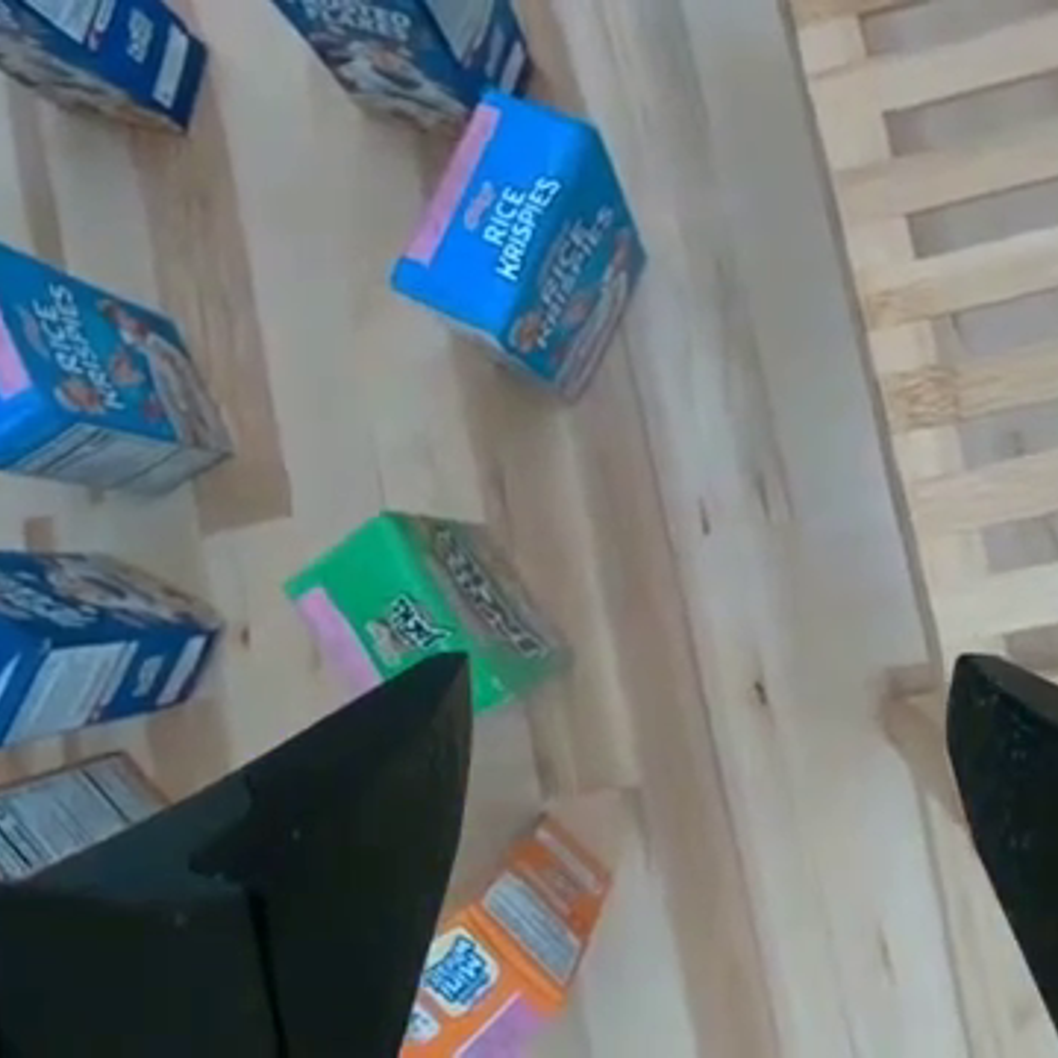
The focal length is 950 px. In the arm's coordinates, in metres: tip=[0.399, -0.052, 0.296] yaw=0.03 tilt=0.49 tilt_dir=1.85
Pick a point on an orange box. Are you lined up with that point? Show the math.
Orange box: pixel (4, 833)
Spot straight below the gripper: (742, 654)
Offset right in the picture ≈ -0.268 m
Offset up in the picture ≈ -0.065 m
Picture right, in the arm's axes = (cos(yaw), sin(yaw)) = (cos(0.03), sin(0.03)) = (1.000, 0.030)
Picture up, in the arm's axes = (-sin(yaw), cos(yaw)) = (-0.030, 1.000)
Move = offset right × picture right + offset up × picture up = -0.268 × (1.000, 0.030) + (-0.065) × (-0.030, 1.000) = (-0.266, -0.073) m
New position = tip + move = (0.399, -0.052) + (-0.266, -0.073) = (0.133, -0.125) m
Length of the move = √((-0.266)² + (-0.073)²) = 0.276 m
Lined up (within 0.02 m)? 0.276 ≥ 0.02, so no
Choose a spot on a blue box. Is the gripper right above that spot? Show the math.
Blue box: pixel (57, 383)
Spot straight below the gripper: (742, 654)
Offset right in the picture ≈ -0.234 m
Offset up in the picture ≈ 0.094 m
Picture right, in the arm's axes = (cos(yaw), sin(yaw)) = (cos(0.03), sin(0.03)) = (1.000, 0.030)
Picture up, in the arm's axes = (-sin(yaw), cos(yaw)) = (-0.030, 1.000)
Move = offset right × picture right + offset up × picture up = -0.234 × (1.000, 0.030) + 0.094 × (-0.030, 1.000) = (-0.237, 0.087) m
New position = tip + move = (0.399, -0.052) + (-0.237, 0.087) = (0.162, 0.035) m
Length of the move = √((-0.237)² + 0.087²) = 0.252 m
Lined up (within 0.02 m)? 0.252 ≥ 0.02, so no
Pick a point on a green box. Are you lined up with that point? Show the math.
Green box: pixel (409, 598)
Spot straight below the gripper: (742, 654)
Offset right in the picture ≈ -0.101 m
Offset up in the picture ≈ 0.019 m
Picture right, in the arm's axes = (cos(yaw), sin(yaw)) = (cos(0.03), sin(0.03)) = (1.000, 0.030)
Picture up, in the arm's axes = (-sin(yaw), cos(yaw)) = (-0.030, 1.000)
Move = offset right × picture right + offset up × picture up = -0.101 × (1.000, 0.030) + 0.019 × (-0.030, 1.000) = (-0.102, 0.016) m
New position = tip + move = (0.399, -0.052) + (-0.102, 0.016) = (0.297, -0.036) m
Length of the move = √((-0.102)² + 0.016²) = 0.103 m
Lined up (within 0.02 m)? 0.103 ≥ 0.02, so no
